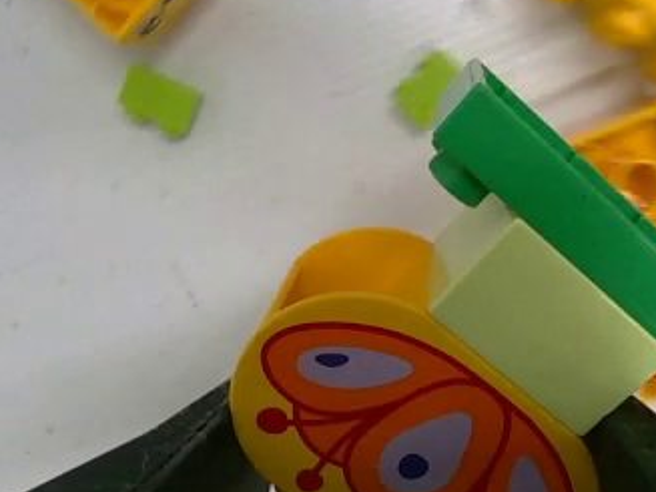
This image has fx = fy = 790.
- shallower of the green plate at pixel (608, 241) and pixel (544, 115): the green plate at pixel (608, 241)
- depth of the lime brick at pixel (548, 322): 10.6 cm
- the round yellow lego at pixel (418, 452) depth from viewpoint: 11.1 cm
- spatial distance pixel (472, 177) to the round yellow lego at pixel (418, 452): 4.0 cm
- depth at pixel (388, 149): 18.9 cm
